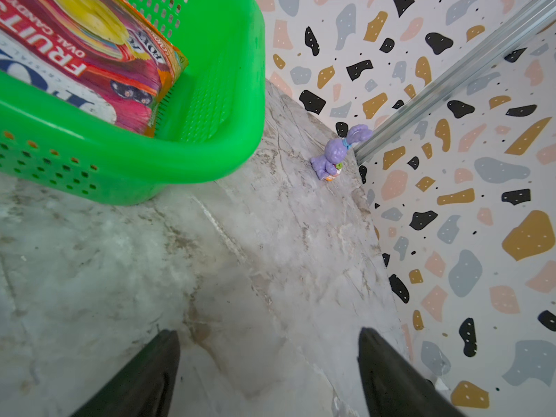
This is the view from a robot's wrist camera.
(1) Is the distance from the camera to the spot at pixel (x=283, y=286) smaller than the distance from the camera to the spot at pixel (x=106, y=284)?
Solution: nope
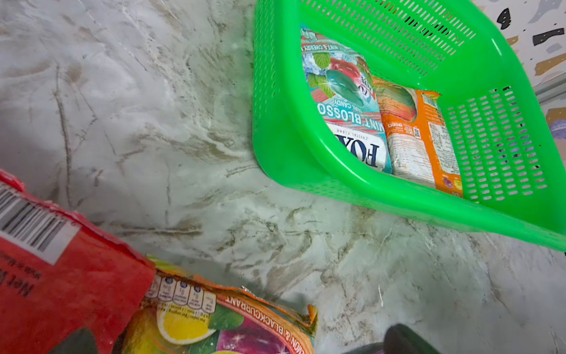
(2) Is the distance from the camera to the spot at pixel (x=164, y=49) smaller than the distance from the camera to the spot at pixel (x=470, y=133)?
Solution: yep
